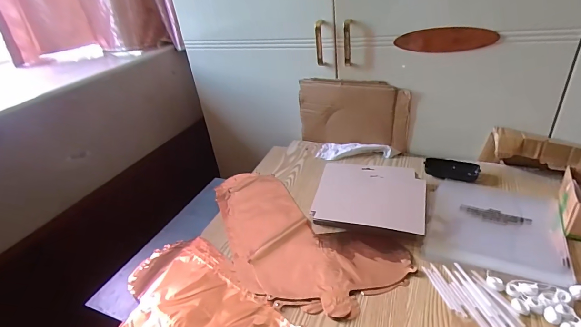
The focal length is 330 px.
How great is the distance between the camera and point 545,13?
24.52 inches

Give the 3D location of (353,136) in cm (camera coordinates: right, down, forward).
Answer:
(17.3, -7.5, 90.8)

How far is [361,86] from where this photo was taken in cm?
80.4

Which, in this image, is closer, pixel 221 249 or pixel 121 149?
pixel 221 249

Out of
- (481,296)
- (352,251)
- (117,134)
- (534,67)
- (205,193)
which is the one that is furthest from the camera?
(117,134)

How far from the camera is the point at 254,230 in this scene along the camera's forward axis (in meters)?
0.667

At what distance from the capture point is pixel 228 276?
22.52 inches

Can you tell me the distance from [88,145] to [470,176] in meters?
1.030

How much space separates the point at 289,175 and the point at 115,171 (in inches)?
25.09

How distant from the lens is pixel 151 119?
4.026ft

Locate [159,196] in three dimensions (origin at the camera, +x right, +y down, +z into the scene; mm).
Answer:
(-498, 126, 1258)

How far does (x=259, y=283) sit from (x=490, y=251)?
39.2 centimetres

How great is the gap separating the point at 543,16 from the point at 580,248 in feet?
1.394

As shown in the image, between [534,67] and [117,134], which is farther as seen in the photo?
[117,134]

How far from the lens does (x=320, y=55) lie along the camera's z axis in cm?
79.9

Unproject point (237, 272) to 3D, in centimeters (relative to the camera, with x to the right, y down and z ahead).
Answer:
(-9.2, 19.1, 58.0)

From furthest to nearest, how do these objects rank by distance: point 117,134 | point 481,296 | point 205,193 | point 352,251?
point 117,134 > point 205,193 > point 352,251 > point 481,296

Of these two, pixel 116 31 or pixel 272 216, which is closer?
pixel 272 216

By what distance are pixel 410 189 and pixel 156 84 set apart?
0.984m

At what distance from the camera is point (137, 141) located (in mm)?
1184

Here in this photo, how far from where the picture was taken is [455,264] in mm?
533

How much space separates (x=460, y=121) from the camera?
2.508ft

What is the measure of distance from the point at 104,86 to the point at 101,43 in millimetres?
433
